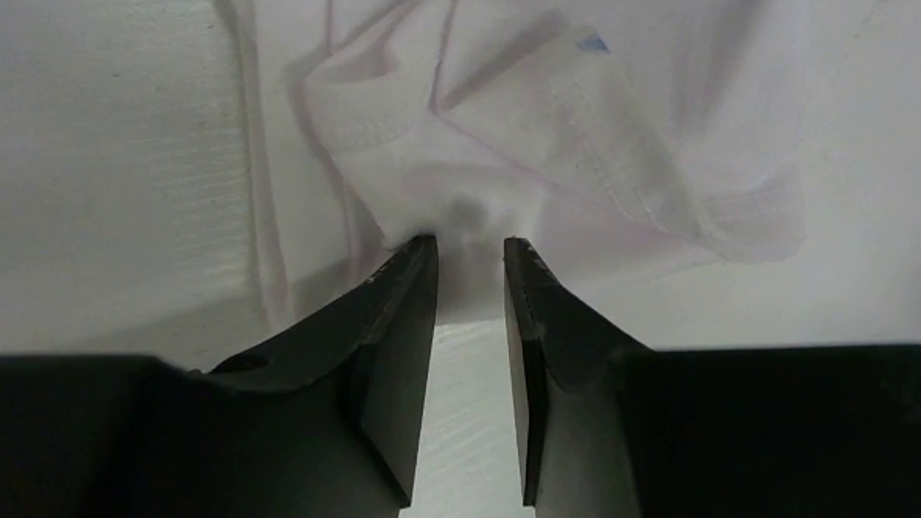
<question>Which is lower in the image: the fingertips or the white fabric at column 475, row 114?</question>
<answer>the fingertips</answer>
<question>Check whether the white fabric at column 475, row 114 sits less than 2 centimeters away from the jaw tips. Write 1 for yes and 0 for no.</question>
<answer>0</answer>
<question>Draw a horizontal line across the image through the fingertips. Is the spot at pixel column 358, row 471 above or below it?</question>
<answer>below</answer>
